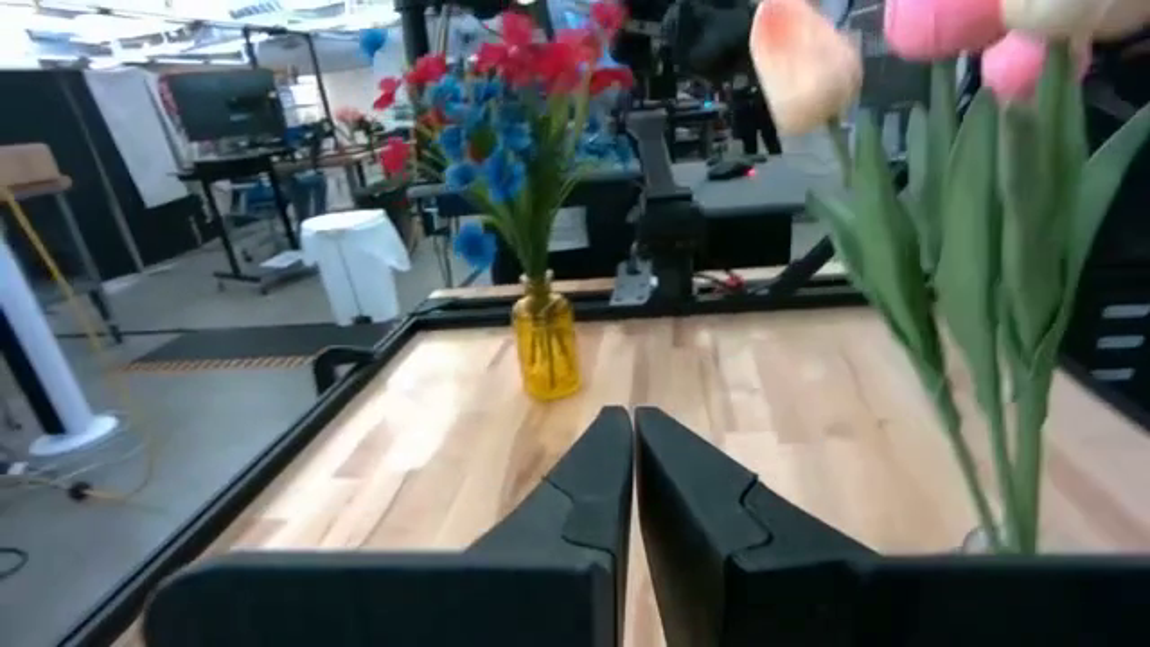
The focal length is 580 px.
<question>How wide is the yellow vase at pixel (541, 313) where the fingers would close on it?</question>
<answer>Roughly 5.9 centimeters</answer>
